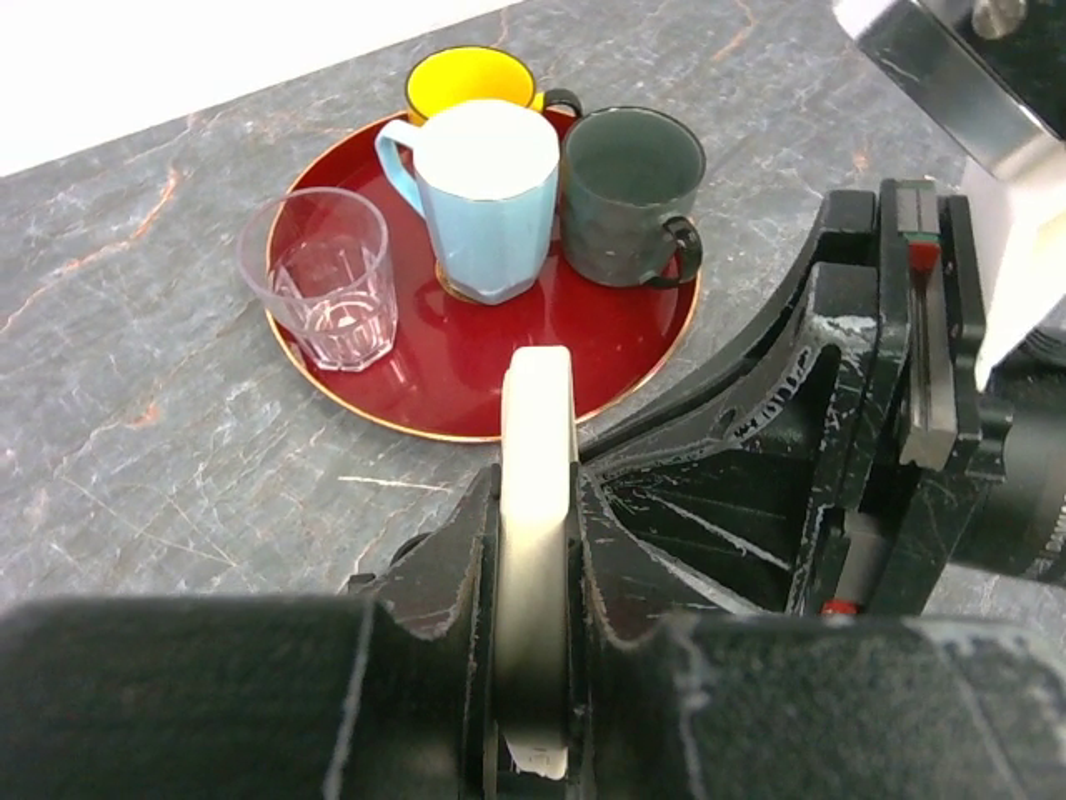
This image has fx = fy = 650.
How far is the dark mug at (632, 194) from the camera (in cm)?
42.2
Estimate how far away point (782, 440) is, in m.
0.14
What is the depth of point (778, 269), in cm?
48.4
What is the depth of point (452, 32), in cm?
60.8
